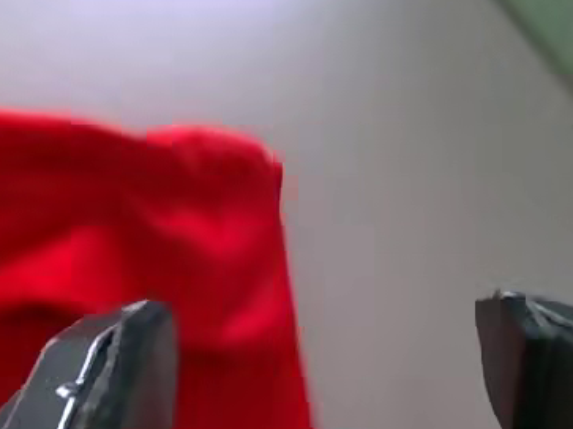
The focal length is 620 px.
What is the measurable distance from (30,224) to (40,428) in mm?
66

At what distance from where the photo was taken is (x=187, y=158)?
0.14 m

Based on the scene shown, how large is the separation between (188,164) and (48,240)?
33mm

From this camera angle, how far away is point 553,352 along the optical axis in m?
0.08

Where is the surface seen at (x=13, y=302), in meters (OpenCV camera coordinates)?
(-0.050, 0.016, 0.110)

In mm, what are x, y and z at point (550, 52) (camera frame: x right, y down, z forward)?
(96, -59, 229)

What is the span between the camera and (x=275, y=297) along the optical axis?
13.3 cm

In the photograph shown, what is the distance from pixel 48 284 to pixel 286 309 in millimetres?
49

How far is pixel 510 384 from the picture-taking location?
0.274 ft

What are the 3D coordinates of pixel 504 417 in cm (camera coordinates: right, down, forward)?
(3.1, 2.8, 8.5)

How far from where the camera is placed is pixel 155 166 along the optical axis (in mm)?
131

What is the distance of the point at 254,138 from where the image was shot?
14.8 cm

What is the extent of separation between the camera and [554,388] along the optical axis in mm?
78

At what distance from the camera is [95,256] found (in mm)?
122

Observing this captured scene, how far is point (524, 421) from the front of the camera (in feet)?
0.27
